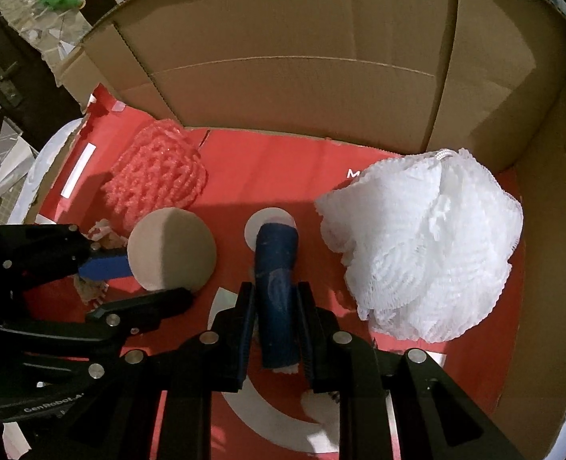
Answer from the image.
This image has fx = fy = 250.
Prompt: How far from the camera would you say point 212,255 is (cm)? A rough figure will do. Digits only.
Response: 14

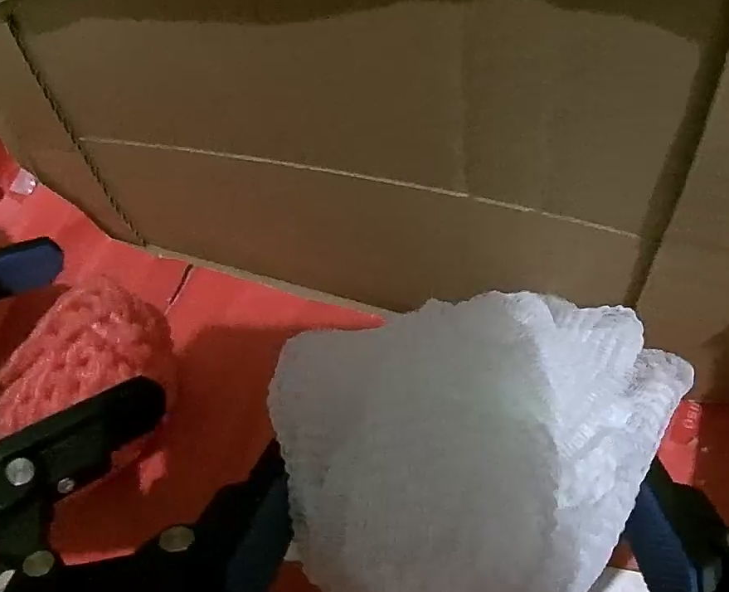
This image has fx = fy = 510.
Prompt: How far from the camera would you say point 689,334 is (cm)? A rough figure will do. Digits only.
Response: 12

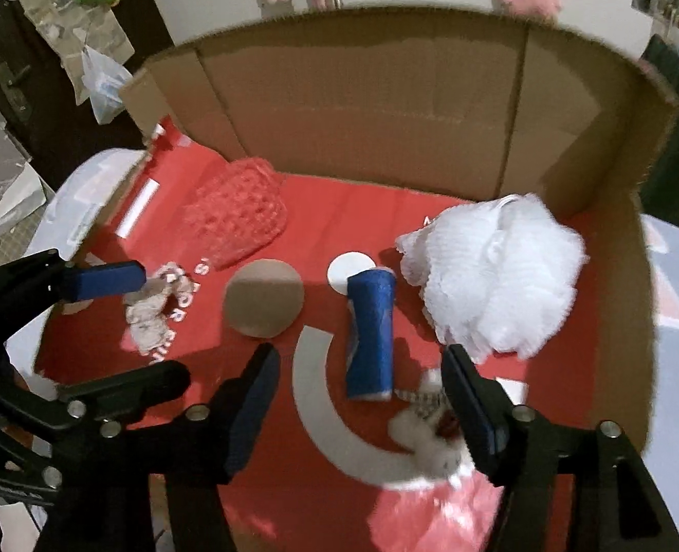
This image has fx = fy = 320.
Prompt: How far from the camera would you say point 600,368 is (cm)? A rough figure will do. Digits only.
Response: 11

